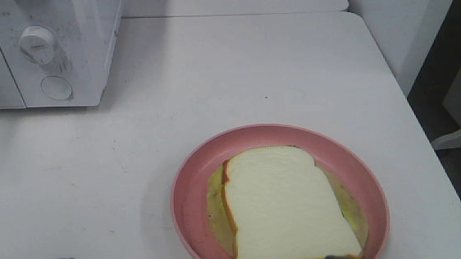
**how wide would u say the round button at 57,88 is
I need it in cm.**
3.5

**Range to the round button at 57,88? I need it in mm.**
499

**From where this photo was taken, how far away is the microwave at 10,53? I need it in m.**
0.462

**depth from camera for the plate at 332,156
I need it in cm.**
45.2

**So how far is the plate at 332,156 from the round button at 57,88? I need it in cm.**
33.4

